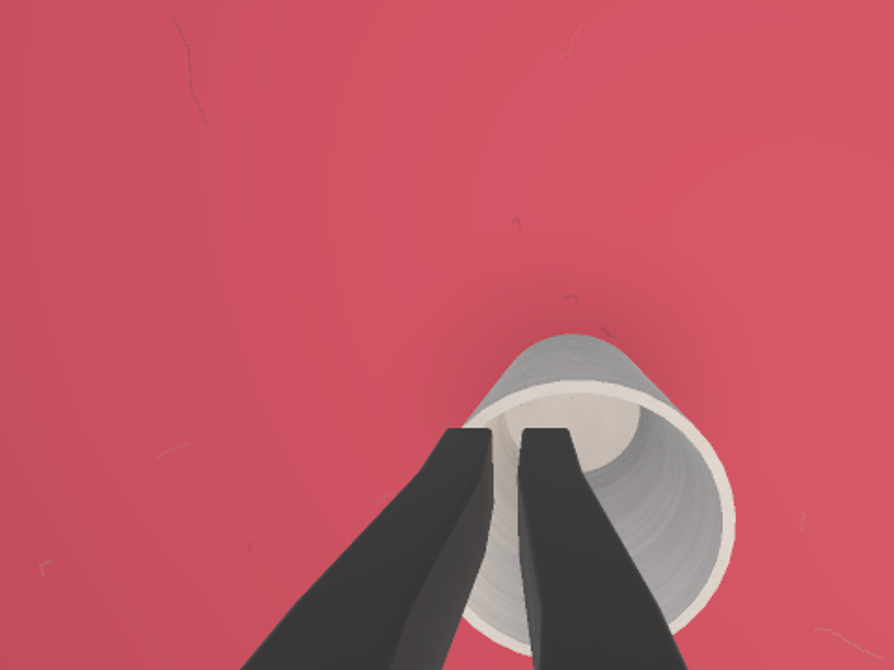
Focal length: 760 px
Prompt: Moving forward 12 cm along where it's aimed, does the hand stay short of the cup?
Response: no

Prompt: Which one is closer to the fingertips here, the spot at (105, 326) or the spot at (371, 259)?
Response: It would be the spot at (371, 259).

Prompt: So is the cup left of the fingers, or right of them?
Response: Right.

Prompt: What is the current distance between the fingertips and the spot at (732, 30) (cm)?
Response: 15.9 cm, roughly.

